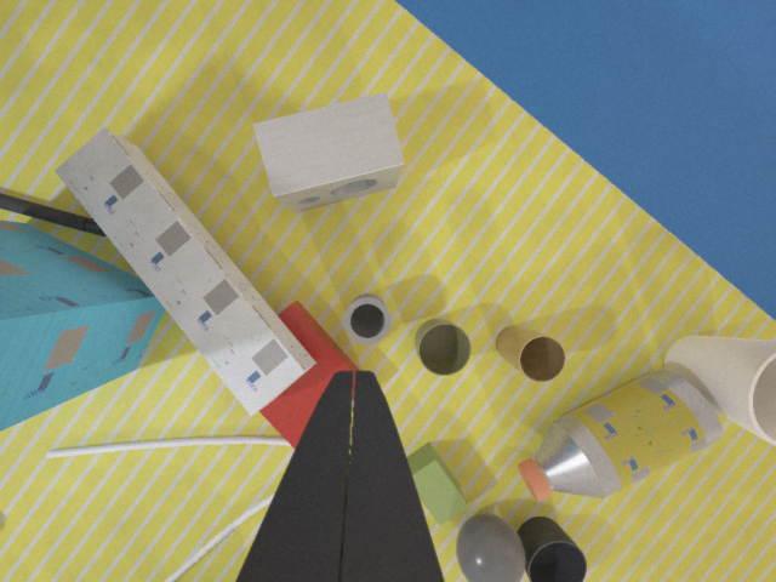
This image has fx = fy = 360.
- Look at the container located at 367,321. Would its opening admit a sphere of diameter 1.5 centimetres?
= yes
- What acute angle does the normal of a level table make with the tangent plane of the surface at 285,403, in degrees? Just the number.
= 90
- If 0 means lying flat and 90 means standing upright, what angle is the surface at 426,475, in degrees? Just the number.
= 1
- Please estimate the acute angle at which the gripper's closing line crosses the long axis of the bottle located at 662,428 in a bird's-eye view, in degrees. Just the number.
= 25
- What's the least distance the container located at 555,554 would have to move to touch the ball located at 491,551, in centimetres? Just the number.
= 0.5
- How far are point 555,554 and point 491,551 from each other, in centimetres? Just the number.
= 9.8
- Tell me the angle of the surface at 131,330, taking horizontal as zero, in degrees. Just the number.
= 90
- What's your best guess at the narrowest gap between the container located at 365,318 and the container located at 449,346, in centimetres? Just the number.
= 2.6
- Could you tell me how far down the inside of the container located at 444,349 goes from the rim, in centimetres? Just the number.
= 3.5
